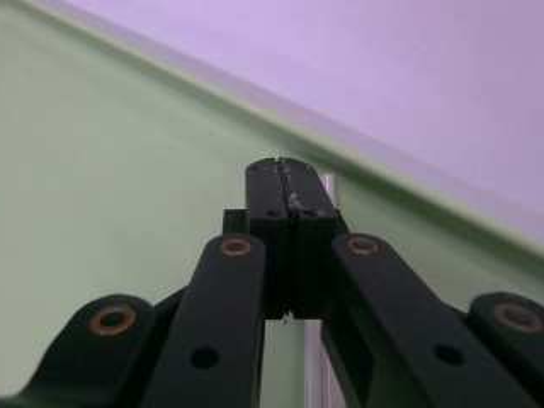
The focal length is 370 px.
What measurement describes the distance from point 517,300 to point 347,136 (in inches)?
2.48

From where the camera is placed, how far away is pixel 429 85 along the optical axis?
10.8cm

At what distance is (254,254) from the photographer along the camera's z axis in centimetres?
7.3

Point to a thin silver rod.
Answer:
[330, 189]

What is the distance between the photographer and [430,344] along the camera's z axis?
53 millimetres

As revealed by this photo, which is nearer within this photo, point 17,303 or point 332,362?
point 332,362

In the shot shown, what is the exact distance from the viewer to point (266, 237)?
0.263ft

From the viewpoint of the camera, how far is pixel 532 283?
8.6 centimetres

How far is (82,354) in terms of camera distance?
51mm

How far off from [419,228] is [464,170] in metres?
0.020

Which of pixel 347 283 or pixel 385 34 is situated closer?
pixel 347 283

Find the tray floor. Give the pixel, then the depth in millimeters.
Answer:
(68, 170), 147 millimeters

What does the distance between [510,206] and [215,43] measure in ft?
0.366

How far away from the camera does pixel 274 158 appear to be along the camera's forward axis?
11.6cm

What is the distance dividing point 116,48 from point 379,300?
13.6 centimetres

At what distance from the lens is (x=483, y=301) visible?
6.3cm

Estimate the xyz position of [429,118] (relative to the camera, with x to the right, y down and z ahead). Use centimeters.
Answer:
(4.4, -2.4, 10.6)

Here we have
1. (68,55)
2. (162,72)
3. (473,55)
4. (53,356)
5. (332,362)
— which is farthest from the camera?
(68,55)

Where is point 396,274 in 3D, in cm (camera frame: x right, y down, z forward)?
(2.3, 1.3, 6.8)
